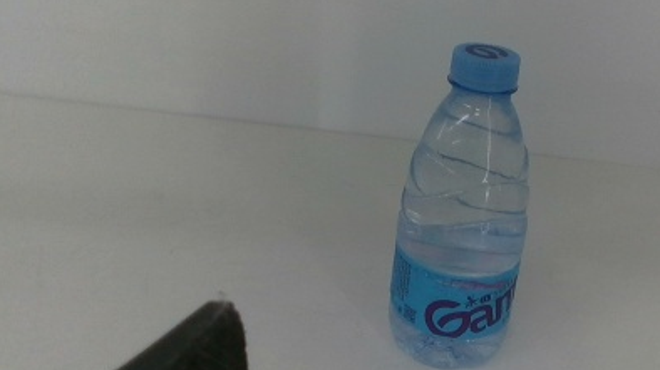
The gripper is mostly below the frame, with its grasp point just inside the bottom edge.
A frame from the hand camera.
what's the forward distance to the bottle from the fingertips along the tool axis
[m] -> 0.223 m in the pointing direction.
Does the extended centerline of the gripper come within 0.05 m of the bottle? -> no
